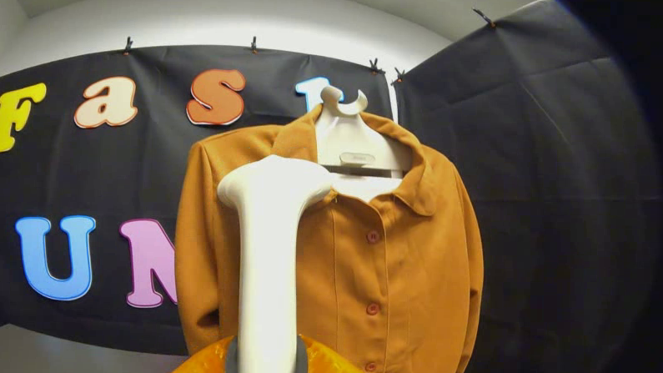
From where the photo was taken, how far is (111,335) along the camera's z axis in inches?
19.75

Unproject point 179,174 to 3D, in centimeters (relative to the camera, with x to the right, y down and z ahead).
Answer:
(-46.0, -5.3, 74.7)

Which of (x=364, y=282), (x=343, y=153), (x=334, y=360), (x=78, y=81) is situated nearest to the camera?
(x=334, y=360)

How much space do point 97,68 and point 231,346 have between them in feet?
3.811

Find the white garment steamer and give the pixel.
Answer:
(268,275)

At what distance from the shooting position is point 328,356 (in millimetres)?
99

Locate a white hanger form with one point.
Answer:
(351, 146)

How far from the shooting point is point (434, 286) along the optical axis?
0.343 meters

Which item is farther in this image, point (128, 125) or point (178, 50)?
point (178, 50)

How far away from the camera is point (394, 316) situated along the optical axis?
31.1 centimetres

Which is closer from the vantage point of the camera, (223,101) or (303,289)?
(303,289)

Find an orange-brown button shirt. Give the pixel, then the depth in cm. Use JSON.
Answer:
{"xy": [389, 267], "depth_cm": 32.7}

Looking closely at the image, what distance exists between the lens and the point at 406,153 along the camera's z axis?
39.7cm

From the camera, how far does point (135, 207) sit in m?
0.653

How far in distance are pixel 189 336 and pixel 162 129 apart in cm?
77.6

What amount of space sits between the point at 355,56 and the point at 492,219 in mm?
1089

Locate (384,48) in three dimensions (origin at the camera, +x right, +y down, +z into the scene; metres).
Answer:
(0.368, -0.948, 1.434)

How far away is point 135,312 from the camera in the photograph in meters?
0.568

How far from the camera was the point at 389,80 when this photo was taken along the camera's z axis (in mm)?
1357

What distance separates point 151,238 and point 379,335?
69.1 centimetres
